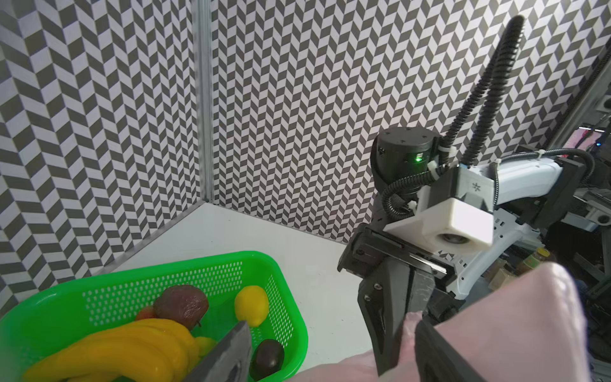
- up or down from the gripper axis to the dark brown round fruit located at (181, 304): down
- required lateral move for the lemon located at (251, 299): left
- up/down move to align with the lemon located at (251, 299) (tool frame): 260 millimeters down
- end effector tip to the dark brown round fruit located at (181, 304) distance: 396 millimeters
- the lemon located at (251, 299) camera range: 431 millimeters
